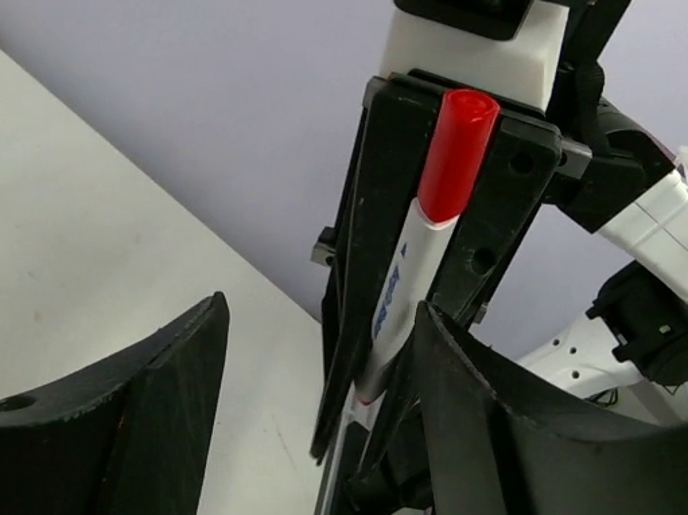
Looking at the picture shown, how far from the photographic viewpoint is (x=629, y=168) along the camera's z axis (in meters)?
0.26

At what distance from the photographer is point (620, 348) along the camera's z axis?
17.95 inches

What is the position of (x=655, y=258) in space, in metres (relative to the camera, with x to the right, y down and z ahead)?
(0.212, 0.001, 0.357)

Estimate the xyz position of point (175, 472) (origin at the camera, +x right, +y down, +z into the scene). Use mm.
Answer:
(-34, 43, 105)

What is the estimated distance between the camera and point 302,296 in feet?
2.79

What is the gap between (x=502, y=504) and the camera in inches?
2.76

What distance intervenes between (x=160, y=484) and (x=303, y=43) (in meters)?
0.67

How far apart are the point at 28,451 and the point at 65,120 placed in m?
0.74

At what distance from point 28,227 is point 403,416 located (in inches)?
19.83

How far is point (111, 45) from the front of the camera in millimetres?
722

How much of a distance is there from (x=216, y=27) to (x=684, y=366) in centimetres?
65.3

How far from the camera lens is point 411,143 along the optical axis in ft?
0.55

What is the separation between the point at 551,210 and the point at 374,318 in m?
0.63

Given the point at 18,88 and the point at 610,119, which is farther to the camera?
the point at 18,88

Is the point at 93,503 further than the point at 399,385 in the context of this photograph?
No

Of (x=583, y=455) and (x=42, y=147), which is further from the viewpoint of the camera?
(x=42, y=147)

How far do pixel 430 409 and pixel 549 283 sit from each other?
714 millimetres

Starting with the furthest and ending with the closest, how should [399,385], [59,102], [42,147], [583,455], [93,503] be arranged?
1. [59,102]
2. [42,147]
3. [399,385]
4. [93,503]
5. [583,455]

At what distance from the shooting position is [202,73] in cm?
72.0

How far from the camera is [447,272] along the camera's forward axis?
174mm

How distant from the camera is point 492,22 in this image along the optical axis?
0.16 m

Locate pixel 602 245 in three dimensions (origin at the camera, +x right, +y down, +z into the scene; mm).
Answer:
(366, -17, 743)

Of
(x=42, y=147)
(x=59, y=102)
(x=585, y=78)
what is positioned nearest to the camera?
(x=585, y=78)
